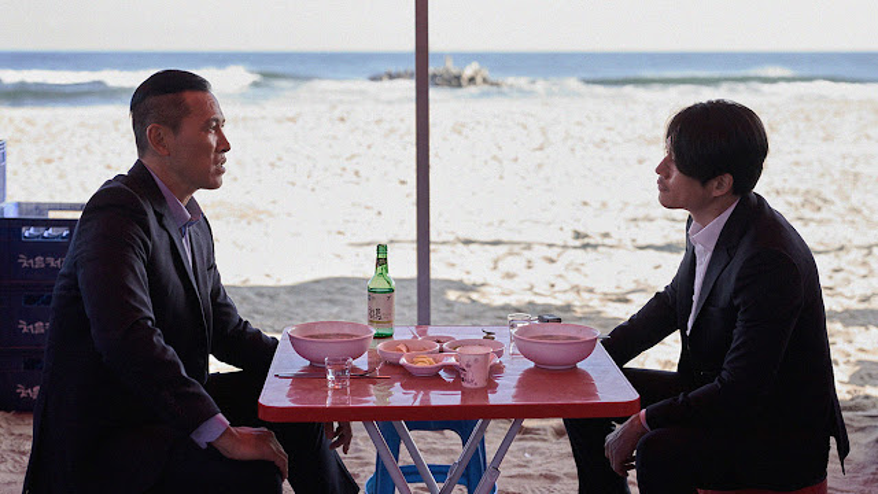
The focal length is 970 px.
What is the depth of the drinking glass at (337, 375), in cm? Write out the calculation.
Endpoints: (338, 357), (338, 389)
Real size ≈ 6.8 cm
Size in pixels = 389 − 357 = 32 px
Depth = focal length × real size ÷ size in pixels = 970 × 6.8 ÷ 32 = 206.1 cm
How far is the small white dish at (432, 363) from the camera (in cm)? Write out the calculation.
Endpoints: (399, 364), (459, 363)
Real size ≈ 13.3 cm
Size in pixels = √((459 − 399)² + (364 − 363)²) = 60 px
Depth = focal length × real size ÷ size in pixels = 970 × 13.3 ÷ 60 = 215.0 cm
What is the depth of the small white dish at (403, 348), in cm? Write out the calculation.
Endpoints: (380, 358), (439, 344)
Real size ≈ 14.2 cm
Size in pixels = √((439 − 380)² + (358 − 344)²) = 61 px
Depth = focal length × real size ÷ size in pixels = 970 × 14.2 ÷ 61 = 225.8 cm
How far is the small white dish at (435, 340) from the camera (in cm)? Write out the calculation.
Endpoints: (419, 338), (455, 338)
Real size ≈ 9.2 cm
Size in pixels = 455 − 419 = 36 px
Depth = focal length × real size ÷ size in pixels = 970 × 9.2 ÷ 36 = 247.9 cm
